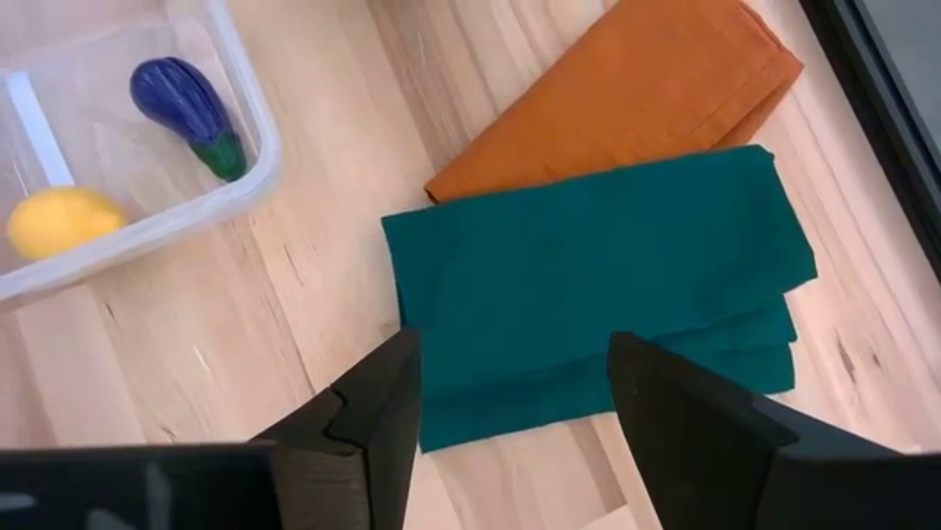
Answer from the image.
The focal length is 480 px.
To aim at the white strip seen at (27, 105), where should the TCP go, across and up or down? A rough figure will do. Left: 10 in / up: 2 in
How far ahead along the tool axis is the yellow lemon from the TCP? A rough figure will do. 5 in
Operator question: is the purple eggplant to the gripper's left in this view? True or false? True
